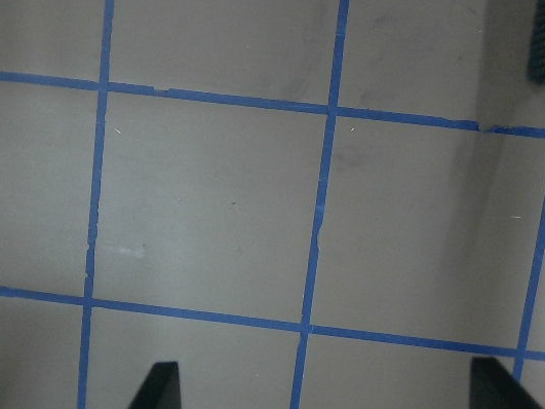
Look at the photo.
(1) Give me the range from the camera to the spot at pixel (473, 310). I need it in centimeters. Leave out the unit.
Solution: 50.8
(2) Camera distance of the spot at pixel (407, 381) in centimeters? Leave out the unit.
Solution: 52.3
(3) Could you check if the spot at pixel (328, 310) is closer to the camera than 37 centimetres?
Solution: nope
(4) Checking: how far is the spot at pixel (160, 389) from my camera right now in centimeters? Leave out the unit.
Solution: 12.9
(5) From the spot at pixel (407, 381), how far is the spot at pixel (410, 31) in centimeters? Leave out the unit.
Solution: 37.4
